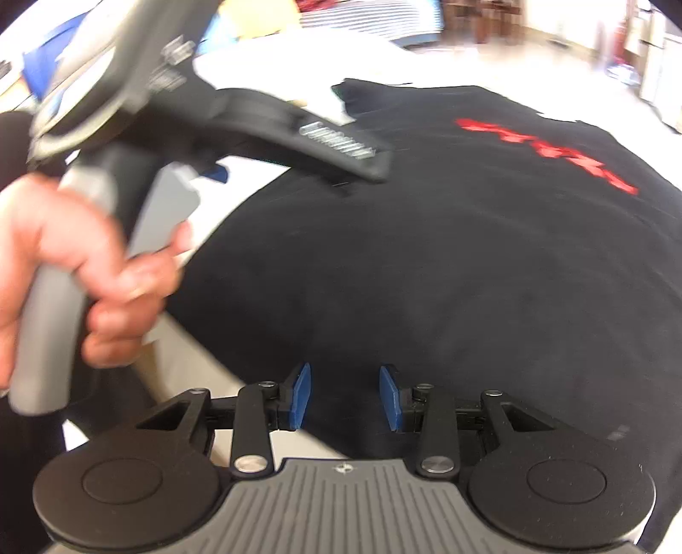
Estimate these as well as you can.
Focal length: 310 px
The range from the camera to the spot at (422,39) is 155.9 centimetres.
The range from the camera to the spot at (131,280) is 10.7 centimetres.
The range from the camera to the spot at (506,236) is 21.6 centimetres.
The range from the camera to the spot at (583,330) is 16.4 centimetres.
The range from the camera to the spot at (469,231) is 22.3 centimetres.
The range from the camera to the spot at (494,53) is 174.4 centimetres.
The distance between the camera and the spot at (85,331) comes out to 10.6 centimetres.
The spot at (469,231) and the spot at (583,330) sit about 11.1 centimetres from each other.
